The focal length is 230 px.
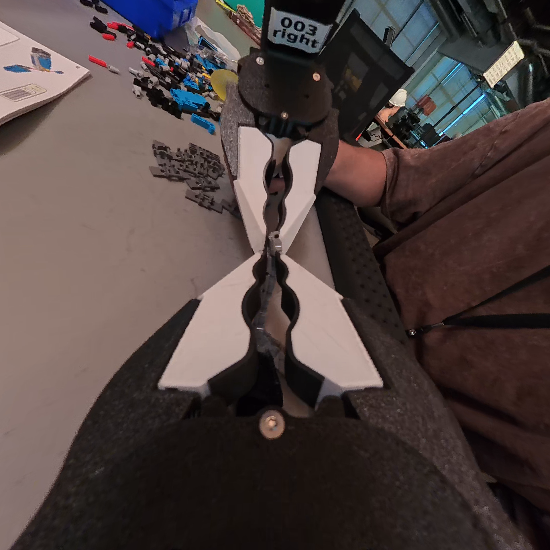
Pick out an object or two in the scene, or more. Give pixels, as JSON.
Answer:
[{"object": "grey linked track", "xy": [268, 285]}]

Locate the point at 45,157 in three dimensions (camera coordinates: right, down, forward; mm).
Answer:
(-169, -86, 169)

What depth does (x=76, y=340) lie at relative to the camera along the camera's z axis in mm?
125

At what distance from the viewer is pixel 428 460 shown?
0.152 feet

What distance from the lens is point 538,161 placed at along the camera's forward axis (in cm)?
29.2

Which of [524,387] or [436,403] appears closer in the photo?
[436,403]

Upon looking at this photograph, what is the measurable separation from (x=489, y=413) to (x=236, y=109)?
43.7 cm

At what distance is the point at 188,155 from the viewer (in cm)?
26.0

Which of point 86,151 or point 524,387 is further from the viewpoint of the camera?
point 524,387

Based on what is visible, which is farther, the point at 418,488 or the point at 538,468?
the point at 538,468

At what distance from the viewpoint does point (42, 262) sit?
135 millimetres

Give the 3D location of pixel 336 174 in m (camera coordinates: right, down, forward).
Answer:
(0.097, -0.158, 0.364)

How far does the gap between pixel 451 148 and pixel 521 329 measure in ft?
0.91

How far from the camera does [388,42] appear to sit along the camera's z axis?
4.86 meters

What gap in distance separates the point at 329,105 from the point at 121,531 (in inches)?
9.20

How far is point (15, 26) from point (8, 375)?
33.3 cm

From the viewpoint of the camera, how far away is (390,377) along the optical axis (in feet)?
0.21

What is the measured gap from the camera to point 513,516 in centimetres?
25.0
